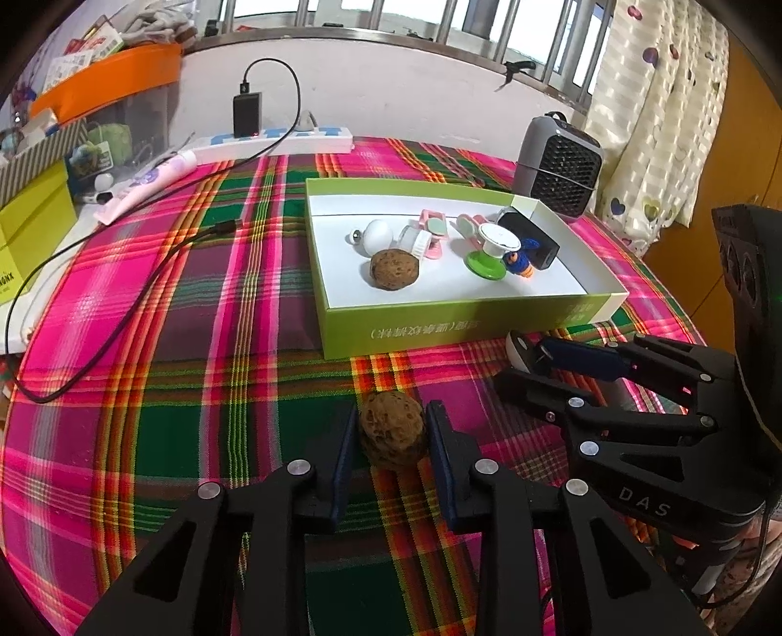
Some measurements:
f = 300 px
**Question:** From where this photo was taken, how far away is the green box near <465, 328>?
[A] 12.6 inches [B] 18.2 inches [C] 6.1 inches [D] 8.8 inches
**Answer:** [C]

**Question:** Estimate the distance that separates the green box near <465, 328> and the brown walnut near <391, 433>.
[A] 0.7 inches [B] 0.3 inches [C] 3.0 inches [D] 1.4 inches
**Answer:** [C]

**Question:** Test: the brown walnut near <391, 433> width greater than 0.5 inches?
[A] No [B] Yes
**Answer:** [B]

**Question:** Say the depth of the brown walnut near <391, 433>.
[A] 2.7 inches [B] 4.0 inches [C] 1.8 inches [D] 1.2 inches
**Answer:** [B]

